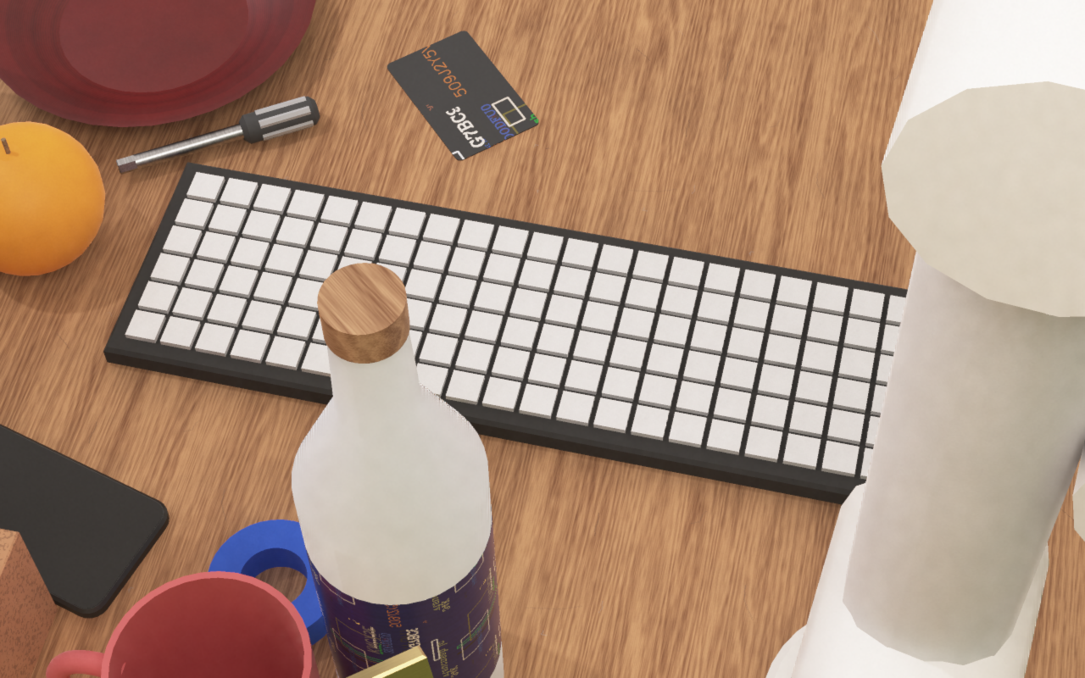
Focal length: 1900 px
Please determine how far apart the keyboard at pixel <529, 330> and the card at pixel <462, 95> are. I need it in millimeters. A rough figure will do. Leave out the unit.
Answer: 181
Which one's further back, the spot at pixel <872, 404> or the bottle at pixel <394, 497>?
Answer: spot at pixel <872, 404>
Which is nearest the camera out of the spot at pixel <1000, 208> and the keyboard at pixel <529, 330>?
Answer: spot at pixel <1000, 208>
I'm trying to figure out if the spot at pixel <302, 547> or the card at pixel <462, 95> is closer to the camera. Which?
Answer: spot at pixel <302, 547>
